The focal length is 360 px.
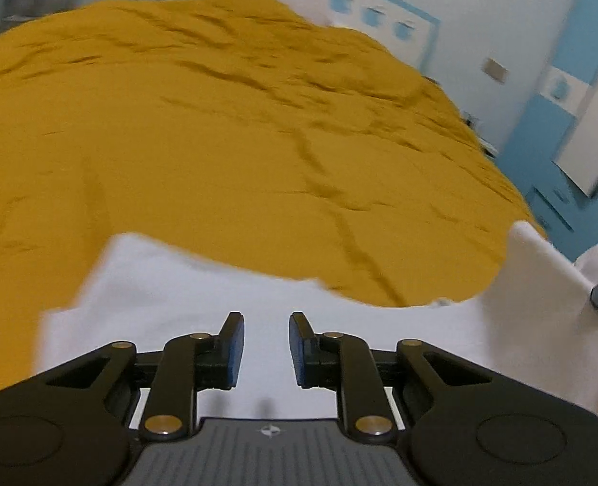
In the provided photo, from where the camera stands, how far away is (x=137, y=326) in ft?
0.700

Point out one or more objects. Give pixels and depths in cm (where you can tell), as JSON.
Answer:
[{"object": "mustard-yellow bedspread", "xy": [172, 117], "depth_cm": 49.0}, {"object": "small white garment", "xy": [191, 294]}]

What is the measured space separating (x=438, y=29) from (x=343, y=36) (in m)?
0.732

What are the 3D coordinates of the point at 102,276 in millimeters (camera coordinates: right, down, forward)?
(-142, 25, 231)

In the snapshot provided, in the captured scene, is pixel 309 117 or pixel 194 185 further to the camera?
pixel 309 117

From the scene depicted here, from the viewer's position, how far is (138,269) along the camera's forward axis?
0.247 metres

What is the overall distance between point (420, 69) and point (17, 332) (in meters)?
1.918

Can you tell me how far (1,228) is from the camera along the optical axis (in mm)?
222

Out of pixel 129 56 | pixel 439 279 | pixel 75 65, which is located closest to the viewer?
pixel 439 279

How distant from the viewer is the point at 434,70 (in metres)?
1.686

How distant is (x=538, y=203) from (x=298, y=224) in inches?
74.21

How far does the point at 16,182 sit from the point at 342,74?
1.019m

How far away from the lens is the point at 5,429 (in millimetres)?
44

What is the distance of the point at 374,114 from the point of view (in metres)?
0.884

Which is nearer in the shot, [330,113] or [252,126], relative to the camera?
[252,126]

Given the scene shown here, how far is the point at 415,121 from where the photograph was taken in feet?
3.364

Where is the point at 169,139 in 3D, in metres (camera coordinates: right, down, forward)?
(-0.169, -0.137, 0.433)

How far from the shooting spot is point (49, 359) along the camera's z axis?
0.545 ft
